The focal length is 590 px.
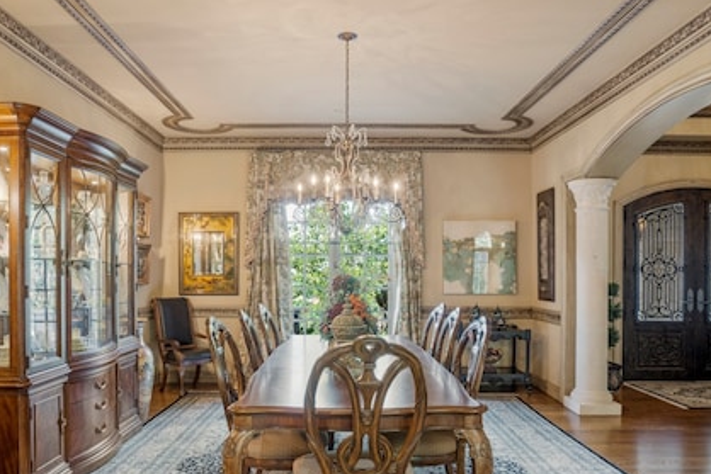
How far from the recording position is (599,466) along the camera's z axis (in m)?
3.93

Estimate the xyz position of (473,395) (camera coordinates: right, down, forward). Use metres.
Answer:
(0.63, 0.85, 3.12)

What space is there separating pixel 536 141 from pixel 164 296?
15.4 ft

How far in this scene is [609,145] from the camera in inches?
199

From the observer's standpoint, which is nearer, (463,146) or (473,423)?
(473,423)

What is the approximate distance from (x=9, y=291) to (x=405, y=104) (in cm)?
378

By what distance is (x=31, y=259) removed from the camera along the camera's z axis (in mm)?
3341

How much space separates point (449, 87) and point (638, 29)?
1.62m

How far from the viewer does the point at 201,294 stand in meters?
6.86

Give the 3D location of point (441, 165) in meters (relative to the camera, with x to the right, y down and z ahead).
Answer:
(1.01, -0.83, 7.05)

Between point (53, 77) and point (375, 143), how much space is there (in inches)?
141

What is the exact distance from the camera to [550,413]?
5478mm

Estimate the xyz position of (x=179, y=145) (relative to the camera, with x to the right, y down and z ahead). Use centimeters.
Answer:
(-208, -107, 699)

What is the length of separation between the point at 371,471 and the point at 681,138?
6512 mm

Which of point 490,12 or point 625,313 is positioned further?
point 625,313

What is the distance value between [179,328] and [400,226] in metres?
2.79

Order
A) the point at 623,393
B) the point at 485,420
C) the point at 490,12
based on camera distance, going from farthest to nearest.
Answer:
1. the point at 623,393
2. the point at 485,420
3. the point at 490,12

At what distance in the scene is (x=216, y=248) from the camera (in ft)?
22.6

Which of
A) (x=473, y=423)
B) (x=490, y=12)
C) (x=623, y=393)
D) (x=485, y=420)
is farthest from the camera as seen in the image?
(x=623, y=393)

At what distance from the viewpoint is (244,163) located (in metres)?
7.01

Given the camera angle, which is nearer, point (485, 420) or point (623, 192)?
point (485, 420)

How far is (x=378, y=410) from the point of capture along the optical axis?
2.22 meters

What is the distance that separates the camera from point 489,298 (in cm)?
696
